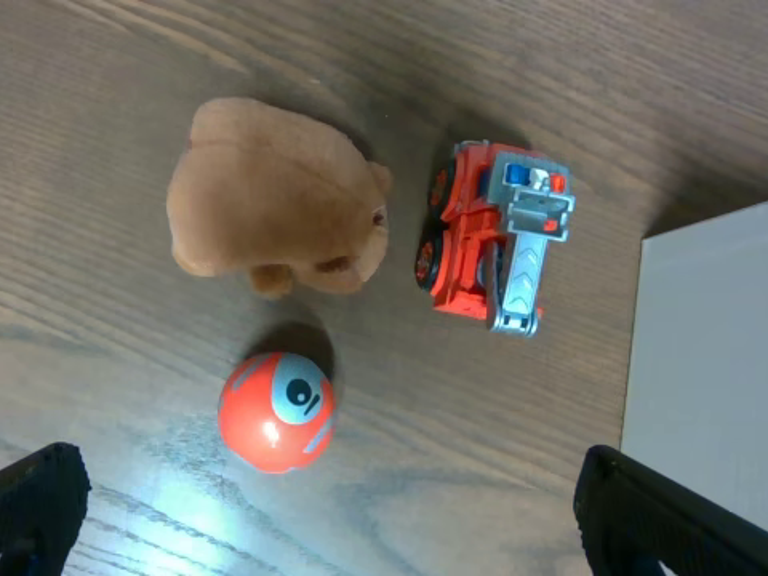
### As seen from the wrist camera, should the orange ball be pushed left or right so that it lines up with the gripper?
right

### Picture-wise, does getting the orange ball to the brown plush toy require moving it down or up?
up

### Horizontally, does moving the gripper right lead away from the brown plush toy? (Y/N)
Y

